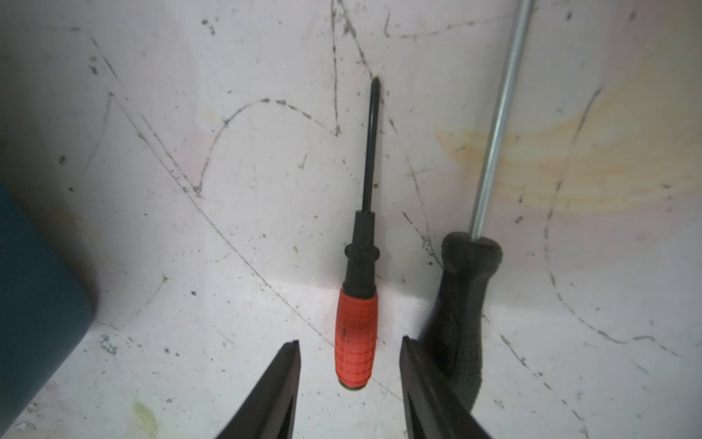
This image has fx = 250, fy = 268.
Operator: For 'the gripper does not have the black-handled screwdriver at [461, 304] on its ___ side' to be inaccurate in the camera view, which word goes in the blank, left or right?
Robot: Right.
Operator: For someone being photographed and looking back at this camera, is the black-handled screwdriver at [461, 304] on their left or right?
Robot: Left.
